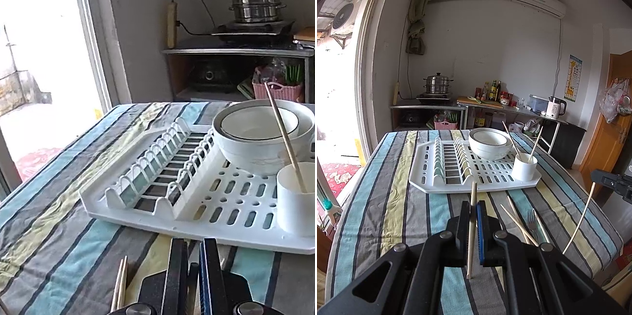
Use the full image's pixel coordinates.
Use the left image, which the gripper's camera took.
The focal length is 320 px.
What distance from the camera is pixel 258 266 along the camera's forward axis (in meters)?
0.318

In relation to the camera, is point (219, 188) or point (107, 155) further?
point (107, 155)

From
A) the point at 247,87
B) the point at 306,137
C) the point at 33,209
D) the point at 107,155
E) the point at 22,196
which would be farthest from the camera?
the point at 247,87

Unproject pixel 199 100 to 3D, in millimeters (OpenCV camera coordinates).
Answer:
(214, -294, 1604)

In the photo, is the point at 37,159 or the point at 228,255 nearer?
the point at 228,255

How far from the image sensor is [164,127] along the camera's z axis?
663 millimetres

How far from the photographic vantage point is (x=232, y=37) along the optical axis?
1.346 m

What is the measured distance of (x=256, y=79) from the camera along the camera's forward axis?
139.1 cm

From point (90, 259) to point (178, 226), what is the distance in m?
0.119

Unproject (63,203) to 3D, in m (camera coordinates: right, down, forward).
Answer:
(-0.154, 0.074, 0.500)

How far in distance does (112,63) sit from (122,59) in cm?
5.6

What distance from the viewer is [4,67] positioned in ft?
11.414

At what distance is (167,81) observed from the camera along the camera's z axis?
161.7 centimetres

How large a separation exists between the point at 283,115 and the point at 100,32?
1.082 m

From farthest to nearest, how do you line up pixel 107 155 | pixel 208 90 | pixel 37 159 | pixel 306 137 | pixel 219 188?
1. pixel 37 159
2. pixel 208 90
3. pixel 107 155
4. pixel 219 188
5. pixel 306 137

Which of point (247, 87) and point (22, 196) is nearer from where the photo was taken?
point (22, 196)

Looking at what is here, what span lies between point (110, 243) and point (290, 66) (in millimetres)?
1211

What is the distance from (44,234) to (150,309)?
0.404 m

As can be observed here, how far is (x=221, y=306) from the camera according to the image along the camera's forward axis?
7.9cm

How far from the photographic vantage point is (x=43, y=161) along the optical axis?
7.467 feet

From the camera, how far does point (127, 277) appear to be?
0.344 meters

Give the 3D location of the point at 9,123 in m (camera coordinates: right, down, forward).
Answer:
(-1.704, -0.396, 3.355)

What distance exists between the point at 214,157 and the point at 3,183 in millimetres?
924
